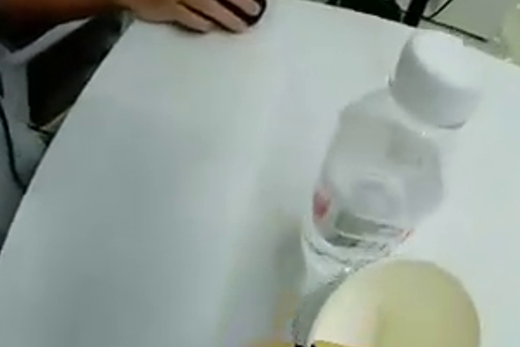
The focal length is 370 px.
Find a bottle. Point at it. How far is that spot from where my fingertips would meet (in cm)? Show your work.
Where the fingertips would meet: at (334, 338), depth ≈ 12.8 cm
Bottle: at (379, 185), depth ≈ 14.9 cm
Ahead = object depth − fingertip depth = 14.9 − 12.8 = 2.1 cm
Right of the fingertips ≈ 2.0 cm
Down from the fingertips ≈ -5.7 cm
Total distance = √(ahead² + right² + down²) = √(2.1² + 2.0² + (-5.7)²) = 6.4 cm
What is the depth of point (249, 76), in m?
0.33
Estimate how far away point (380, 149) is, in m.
0.14
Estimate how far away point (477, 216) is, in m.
0.30
